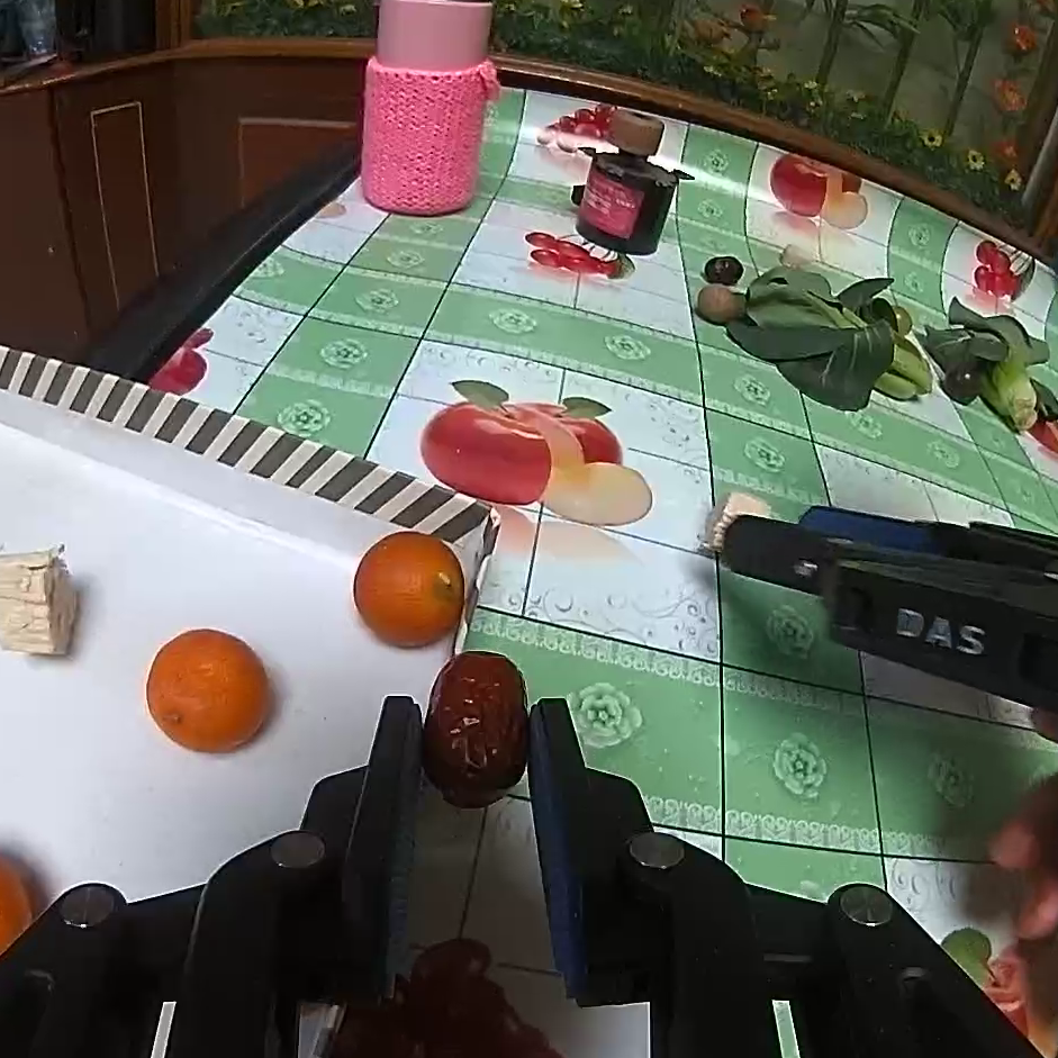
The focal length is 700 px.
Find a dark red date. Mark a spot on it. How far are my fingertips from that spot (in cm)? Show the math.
Where the fingertips would meet: at (469, 738), depth: about 13.1 cm
Dark red date: at (472, 743), depth: about 11.6 cm
Ahead = object depth - fingertip depth = 11.6 - 13.1 = -1.5 cm
Right of the fingertips: about 0.1 cm
Down from the fingertips: about -0.3 cm
Total distance = sqrt(ahead^2 + right^2 + down^2) = sqrt((-1.5)^2 + 0.1^2 + (-0.3)^2) = 1.5 cm
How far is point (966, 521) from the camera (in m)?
0.29
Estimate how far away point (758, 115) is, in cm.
99.7
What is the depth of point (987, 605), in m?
0.11
